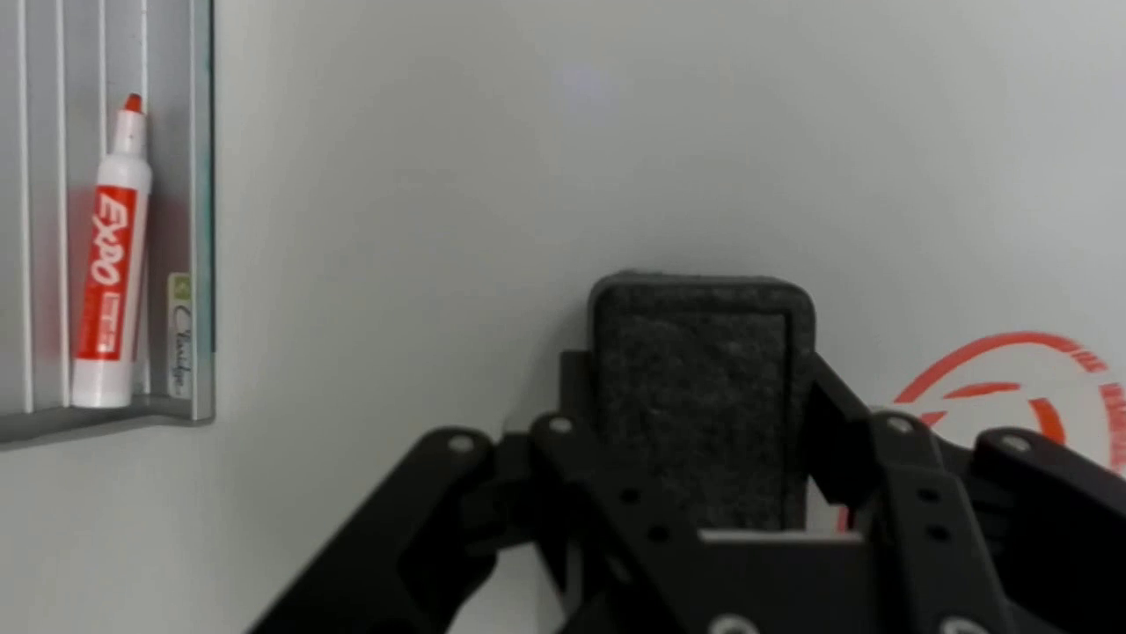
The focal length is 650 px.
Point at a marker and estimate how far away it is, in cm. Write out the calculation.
Position in the image: (99, 388)
Edge pixels: (100, 406), (129, 96)
Apparent span = sqrt((129 - 100)^2 + (406 - 96)^2) = 311 px
Real span ≈ 11.7 cm
Distance from the camera = focal length * real span / apparent span = 650 * 11.7 / 311 = 24.5 cm
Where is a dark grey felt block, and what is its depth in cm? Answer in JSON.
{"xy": [701, 340], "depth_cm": 14.6}
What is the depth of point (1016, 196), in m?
0.186
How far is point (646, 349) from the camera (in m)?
0.146
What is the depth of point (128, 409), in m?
0.246
